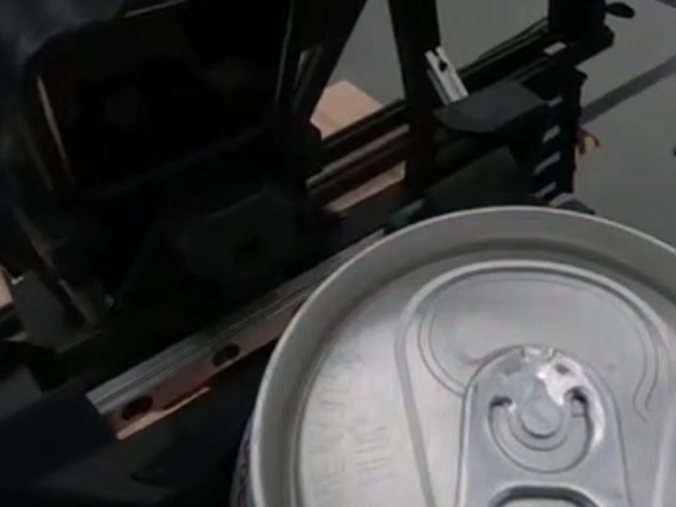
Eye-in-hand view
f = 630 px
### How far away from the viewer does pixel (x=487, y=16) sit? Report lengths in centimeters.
265.1 cm

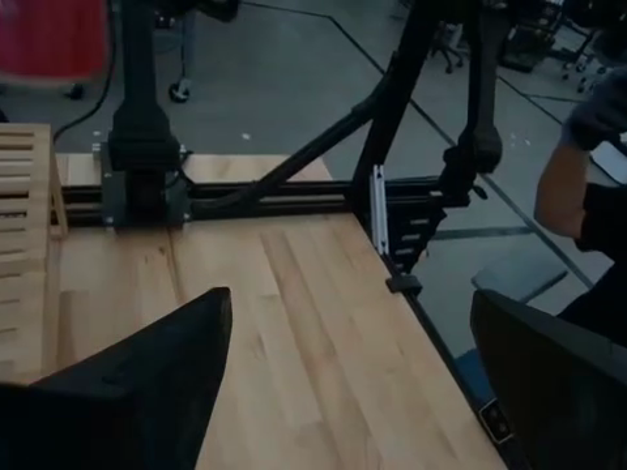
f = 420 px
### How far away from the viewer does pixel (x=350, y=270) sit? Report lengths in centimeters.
68.4 cm

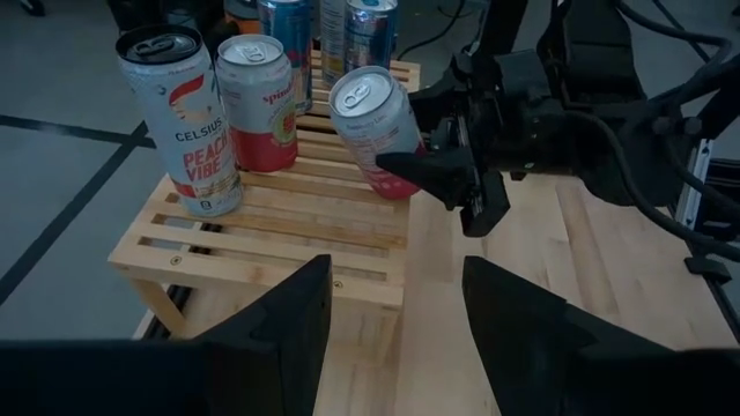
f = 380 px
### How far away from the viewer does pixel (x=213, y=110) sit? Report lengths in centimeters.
27.2 cm

